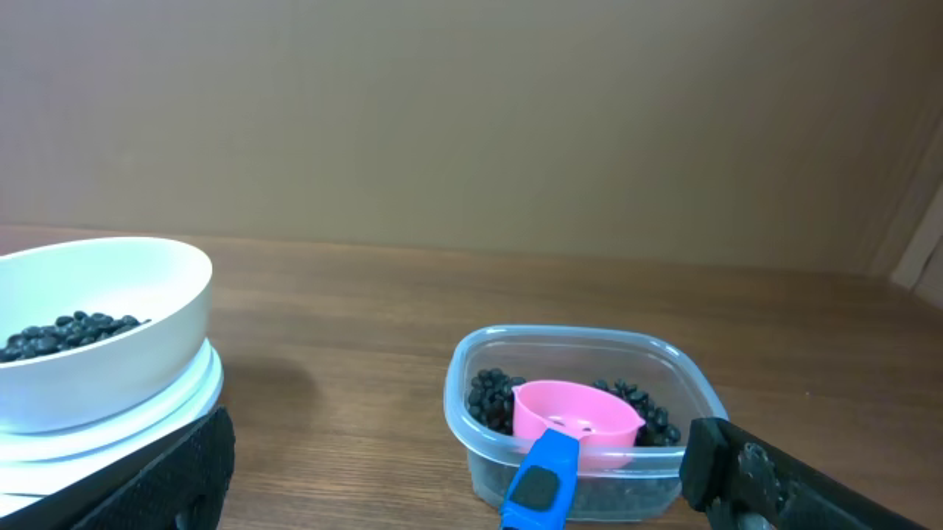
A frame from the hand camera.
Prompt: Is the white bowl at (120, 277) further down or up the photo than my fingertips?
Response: up

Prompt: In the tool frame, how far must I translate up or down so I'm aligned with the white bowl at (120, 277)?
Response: 9.3 centimeters down

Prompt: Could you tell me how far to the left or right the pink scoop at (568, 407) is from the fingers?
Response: 6.6 centimeters right

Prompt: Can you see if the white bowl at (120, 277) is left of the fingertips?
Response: yes

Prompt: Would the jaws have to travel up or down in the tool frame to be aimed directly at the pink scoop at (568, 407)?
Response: down

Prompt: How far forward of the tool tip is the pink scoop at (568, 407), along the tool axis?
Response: 17.8 centimeters

